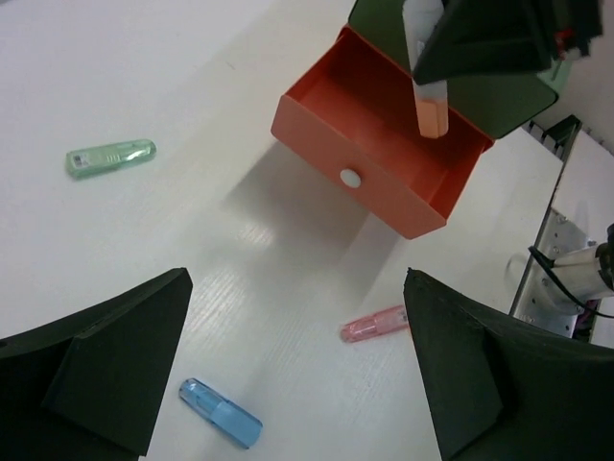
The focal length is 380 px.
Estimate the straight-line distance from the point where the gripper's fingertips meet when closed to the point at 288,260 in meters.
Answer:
0.271

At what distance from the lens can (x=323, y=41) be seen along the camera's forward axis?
54.1 cm

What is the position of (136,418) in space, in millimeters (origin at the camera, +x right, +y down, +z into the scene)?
(-49, 53, 106)

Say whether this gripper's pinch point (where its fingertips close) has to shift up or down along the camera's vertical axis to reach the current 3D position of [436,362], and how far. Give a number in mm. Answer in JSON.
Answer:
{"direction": "down", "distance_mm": 21}

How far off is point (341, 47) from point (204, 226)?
23.4cm

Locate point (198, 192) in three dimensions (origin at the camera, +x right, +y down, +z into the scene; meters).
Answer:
(-0.123, -0.042, 0.412)

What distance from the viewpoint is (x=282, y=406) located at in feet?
1.213

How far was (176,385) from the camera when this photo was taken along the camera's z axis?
1.137 feet

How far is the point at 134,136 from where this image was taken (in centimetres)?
40.9

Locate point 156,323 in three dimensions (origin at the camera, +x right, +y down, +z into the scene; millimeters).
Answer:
(-49, 29, 119)

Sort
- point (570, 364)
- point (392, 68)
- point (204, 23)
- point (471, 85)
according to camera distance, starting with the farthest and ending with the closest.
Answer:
point (204, 23) > point (392, 68) > point (471, 85) > point (570, 364)

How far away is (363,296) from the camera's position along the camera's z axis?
0.434 meters

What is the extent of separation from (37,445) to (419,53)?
0.252 meters

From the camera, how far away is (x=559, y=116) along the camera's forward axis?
67.9 centimetres

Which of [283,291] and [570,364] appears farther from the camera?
[283,291]

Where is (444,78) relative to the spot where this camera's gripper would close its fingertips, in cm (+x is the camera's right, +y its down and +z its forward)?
(9.2, -11.5, 8.8)

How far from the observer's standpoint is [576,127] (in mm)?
668

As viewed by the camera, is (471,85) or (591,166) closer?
(471,85)

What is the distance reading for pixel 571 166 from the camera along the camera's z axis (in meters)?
0.620

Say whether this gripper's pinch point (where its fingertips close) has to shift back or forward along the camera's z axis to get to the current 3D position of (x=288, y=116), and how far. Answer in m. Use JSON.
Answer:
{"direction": "forward", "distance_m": 0.193}

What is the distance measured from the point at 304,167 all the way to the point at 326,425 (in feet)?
0.947

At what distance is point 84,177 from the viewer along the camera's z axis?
0.378 metres

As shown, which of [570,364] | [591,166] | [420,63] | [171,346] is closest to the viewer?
[570,364]

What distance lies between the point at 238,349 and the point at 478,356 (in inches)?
12.65

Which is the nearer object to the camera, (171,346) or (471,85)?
(171,346)

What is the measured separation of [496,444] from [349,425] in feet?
1.123

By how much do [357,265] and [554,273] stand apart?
0.898ft
